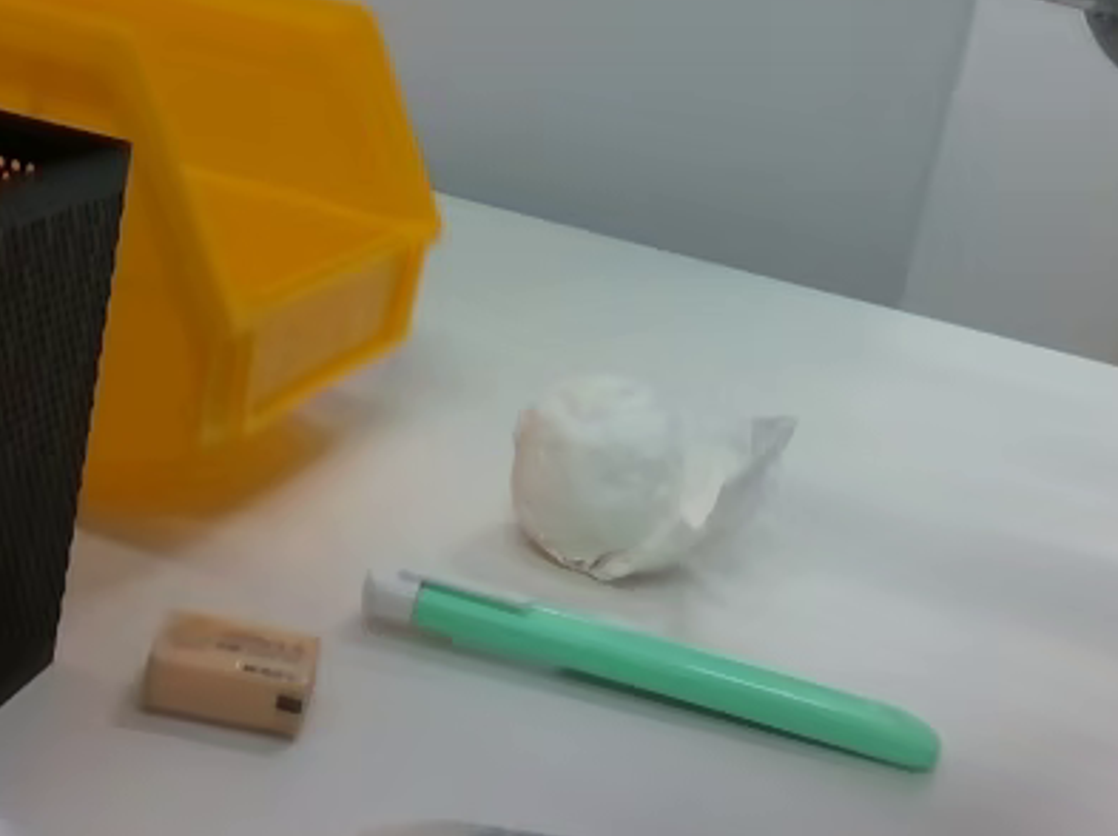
Am I right that the crumpled paper ball is wider than 90 millimetres?

No

Depth of the crumpled paper ball from the viewer?

Looks like 419 millimetres.

